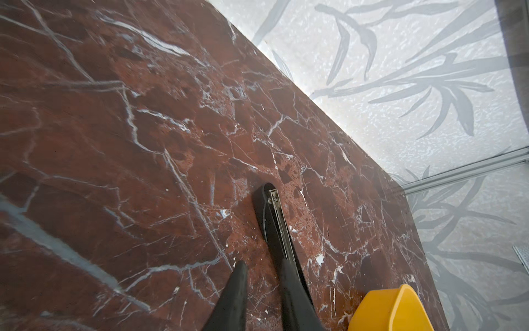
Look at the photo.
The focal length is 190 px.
* **gap fingertips the yellow plastic bowl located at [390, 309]:** 259 millimeters
